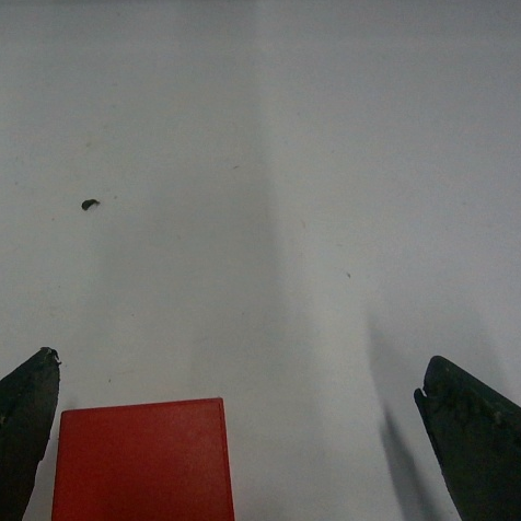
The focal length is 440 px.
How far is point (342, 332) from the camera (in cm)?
13.4
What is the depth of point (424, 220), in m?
0.156
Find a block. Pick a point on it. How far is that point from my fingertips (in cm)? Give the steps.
Where the fingertips would meet: at (239, 368), depth ≈ 10.1 cm
Block: at (142, 461), depth ≈ 8.6 cm
Ahead = object depth − fingertip depth = 8.6 − 10.1 = -1.5 cm
Right of the fingertips ≈ -2.0 cm
Down from the fingertips ≈ 1.5 cm
Distance = √(ahead² + right² + down²) = √((-1.5)² + (-2.0)² + 1.5²) = 2.9 cm
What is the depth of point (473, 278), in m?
0.143
